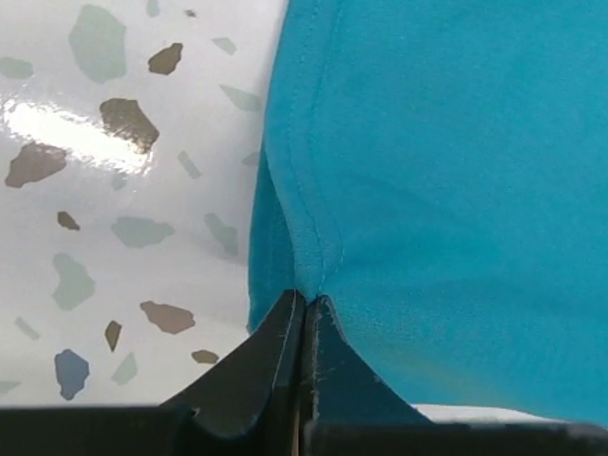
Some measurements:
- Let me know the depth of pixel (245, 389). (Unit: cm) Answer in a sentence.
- The range from the camera to pixel (245, 389) is 8 centimeters.
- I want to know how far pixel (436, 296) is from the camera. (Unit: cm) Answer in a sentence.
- The camera sees pixel (436, 296) at a depth of 21 centimeters.
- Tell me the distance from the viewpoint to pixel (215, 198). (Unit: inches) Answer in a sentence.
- Seen from the camera, pixel (215, 198) lies at a depth of 8 inches.
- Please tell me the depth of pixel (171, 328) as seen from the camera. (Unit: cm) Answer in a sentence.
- From where the picture was taken, pixel (171, 328) is about 21 centimeters away.
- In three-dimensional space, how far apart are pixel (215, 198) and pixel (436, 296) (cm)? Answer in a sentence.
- Going straight from pixel (215, 198) to pixel (436, 296) covers 9 centimeters.
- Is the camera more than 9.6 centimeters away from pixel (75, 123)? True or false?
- true
